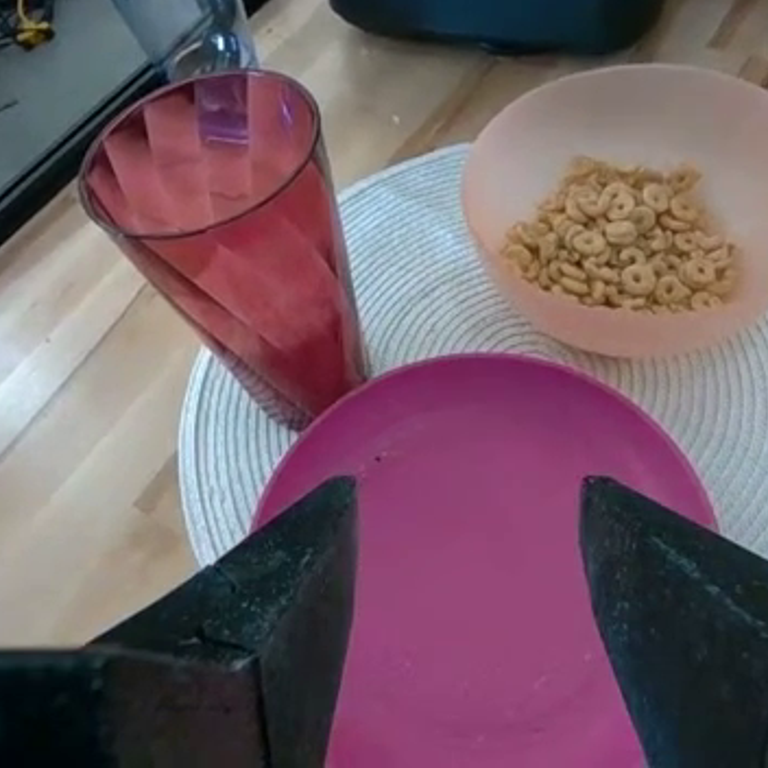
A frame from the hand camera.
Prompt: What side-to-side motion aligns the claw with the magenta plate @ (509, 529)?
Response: 0.036 m right

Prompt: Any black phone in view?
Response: nope

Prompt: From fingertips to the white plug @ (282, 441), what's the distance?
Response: not in view

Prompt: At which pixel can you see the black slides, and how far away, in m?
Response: no black slides in view

